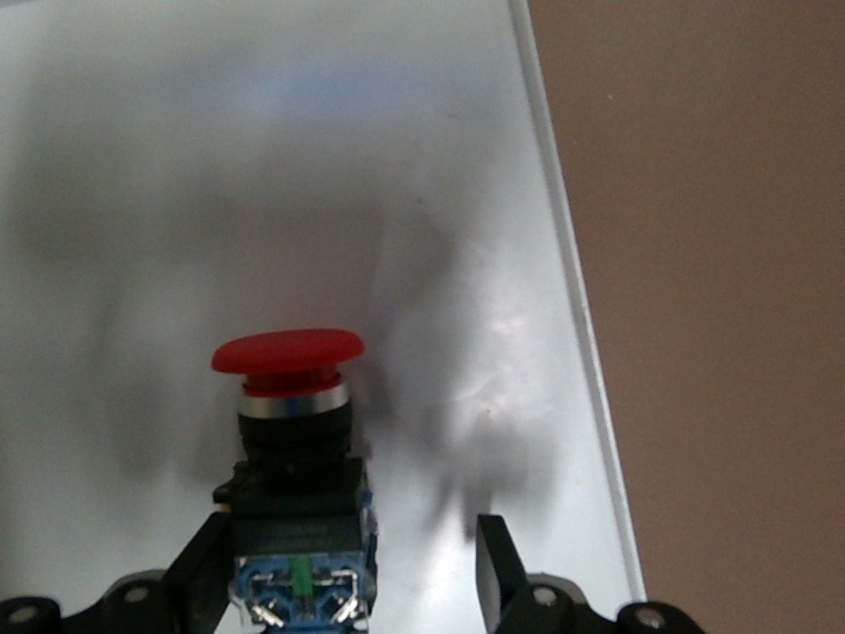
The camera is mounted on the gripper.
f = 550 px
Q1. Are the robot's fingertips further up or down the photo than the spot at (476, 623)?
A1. up

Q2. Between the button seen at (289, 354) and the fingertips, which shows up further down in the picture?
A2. the fingertips

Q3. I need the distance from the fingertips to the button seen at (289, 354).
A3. roughly 6.5 centimeters

